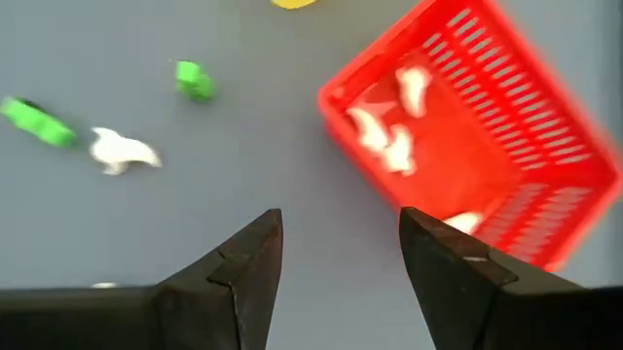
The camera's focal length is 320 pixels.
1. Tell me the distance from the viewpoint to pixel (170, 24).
Around 19.1 centimetres
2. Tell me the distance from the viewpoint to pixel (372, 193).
Around 20.9 centimetres
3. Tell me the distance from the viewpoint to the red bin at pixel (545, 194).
Around 20.2 centimetres
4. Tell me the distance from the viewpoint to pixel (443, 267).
Around 7.8 centimetres
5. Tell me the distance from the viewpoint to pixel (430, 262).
Around 8.4 centimetres
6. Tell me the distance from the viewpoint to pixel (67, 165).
Around 17.6 centimetres
